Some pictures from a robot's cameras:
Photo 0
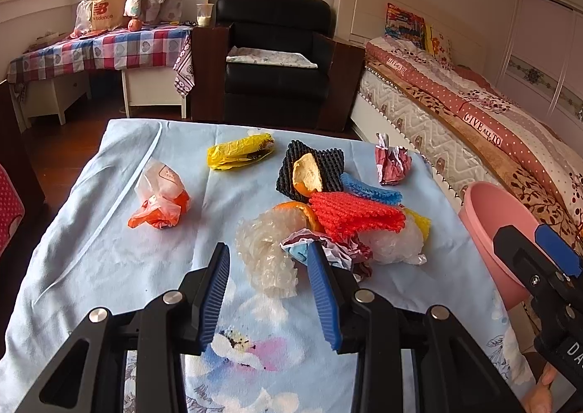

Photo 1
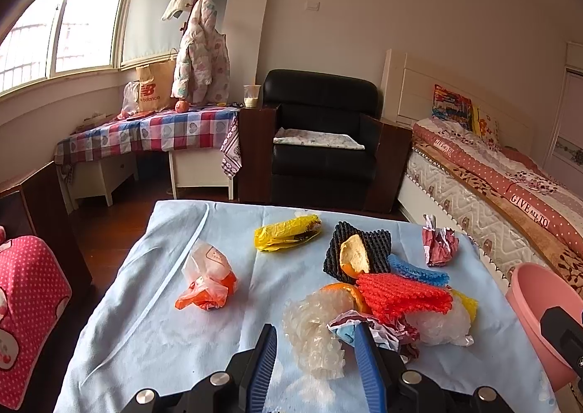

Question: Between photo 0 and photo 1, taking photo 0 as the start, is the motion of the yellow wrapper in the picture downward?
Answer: yes

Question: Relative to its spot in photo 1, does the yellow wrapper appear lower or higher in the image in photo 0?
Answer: higher

